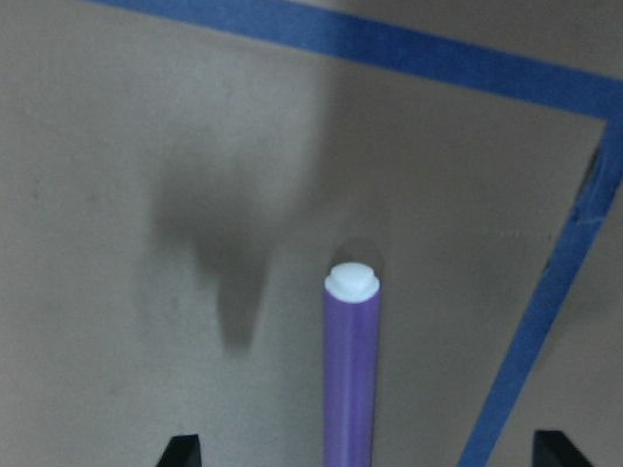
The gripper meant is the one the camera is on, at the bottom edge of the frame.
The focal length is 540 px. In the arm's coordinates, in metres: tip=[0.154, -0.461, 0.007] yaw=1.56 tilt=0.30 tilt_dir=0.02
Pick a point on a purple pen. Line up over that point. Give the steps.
Purple pen: at (351, 400)
Where the gripper would land: (360, 416)
Offset right in the picture: about -0.003 m
Offset up in the picture: about 0.007 m
Picture right, in the arm's axes = (cos(yaw), sin(yaw)) = (cos(1.56), sin(1.56)) = (0.011, 1.000)
Picture up, in the arm's axes = (-sin(yaw), cos(yaw)) = (-1.000, 0.011)
Move = offset right * picture right + offset up * picture up = -0.003 * (0.011, 1.000) + 0.007 * (-1.000, 0.011) = (-0.007, -0.003) m
Goal = tip + move = (0.154, -0.461) + (-0.007, -0.003) = (0.147, -0.464) m
Distance to move = sqrt((-0.007)^2 + (-0.003)^2) = 0.008 m
Already lined up (within 0.02 m)? 0.008 < 0.02, so yes
